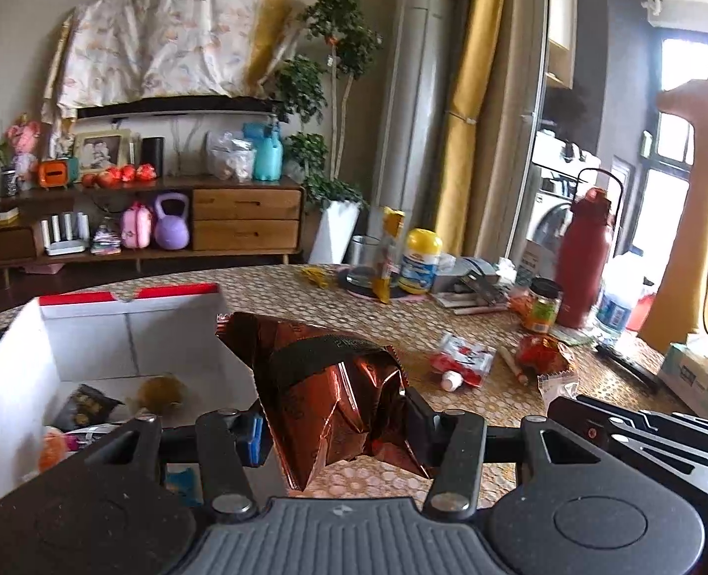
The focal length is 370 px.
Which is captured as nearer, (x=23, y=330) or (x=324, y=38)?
(x=23, y=330)

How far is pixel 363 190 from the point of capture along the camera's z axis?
6.157 ft

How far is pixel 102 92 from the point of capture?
1299 millimetres

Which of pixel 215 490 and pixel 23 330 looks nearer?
pixel 215 490

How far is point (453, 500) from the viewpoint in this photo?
0.059m

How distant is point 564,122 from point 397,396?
2515 mm

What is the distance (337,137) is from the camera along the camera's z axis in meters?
1.732

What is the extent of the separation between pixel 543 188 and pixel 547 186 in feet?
0.170

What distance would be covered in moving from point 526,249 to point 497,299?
0.456 ft

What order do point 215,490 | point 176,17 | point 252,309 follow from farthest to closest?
point 176,17, point 252,309, point 215,490

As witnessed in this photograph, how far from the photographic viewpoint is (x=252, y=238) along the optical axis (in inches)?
64.47

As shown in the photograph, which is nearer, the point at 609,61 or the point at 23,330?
the point at 23,330

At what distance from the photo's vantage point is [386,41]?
5.112 ft

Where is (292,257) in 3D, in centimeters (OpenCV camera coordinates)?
(-30.4, -14.8, 183.1)

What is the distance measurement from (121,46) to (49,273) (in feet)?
3.886

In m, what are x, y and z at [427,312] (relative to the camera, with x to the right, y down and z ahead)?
(0.119, 0.040, 0.593)

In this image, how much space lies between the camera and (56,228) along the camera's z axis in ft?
4.492

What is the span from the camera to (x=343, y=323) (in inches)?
20.61

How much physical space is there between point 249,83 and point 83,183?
2.983 feet

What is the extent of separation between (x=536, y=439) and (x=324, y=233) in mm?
1697

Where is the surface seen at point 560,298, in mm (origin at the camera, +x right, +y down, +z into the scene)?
(339, 15, 546)

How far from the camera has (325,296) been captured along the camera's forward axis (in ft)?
1.955

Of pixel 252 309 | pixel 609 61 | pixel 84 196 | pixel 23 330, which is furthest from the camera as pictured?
pixel 609 61
